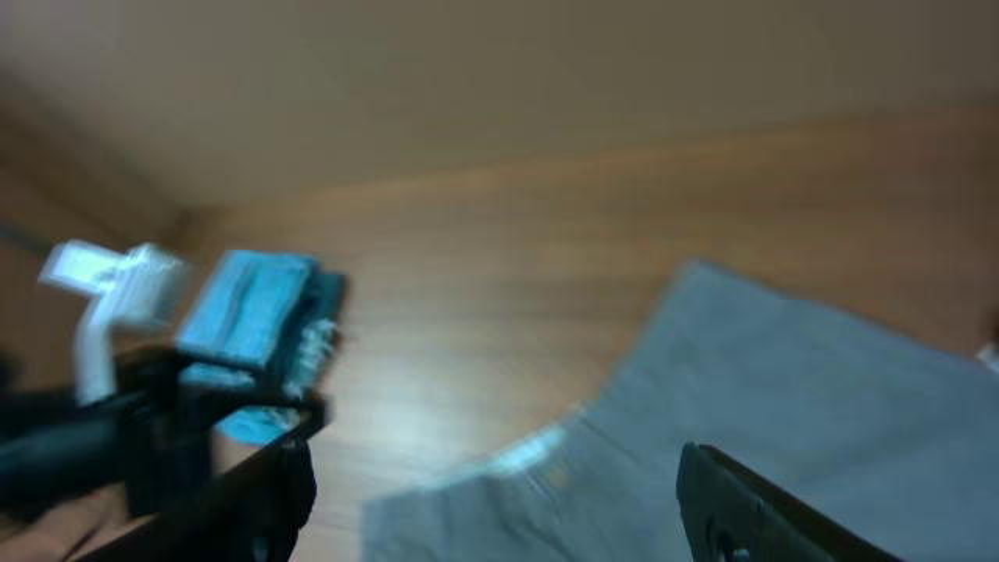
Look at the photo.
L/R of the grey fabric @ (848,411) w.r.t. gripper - right
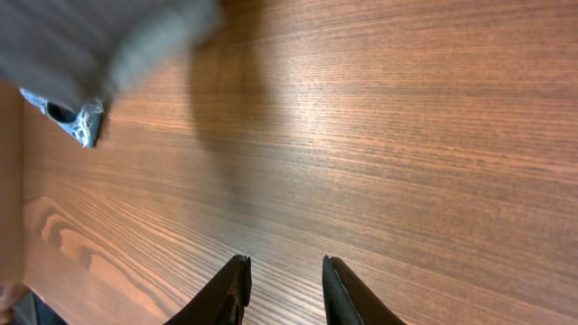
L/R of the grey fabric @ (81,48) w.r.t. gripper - left
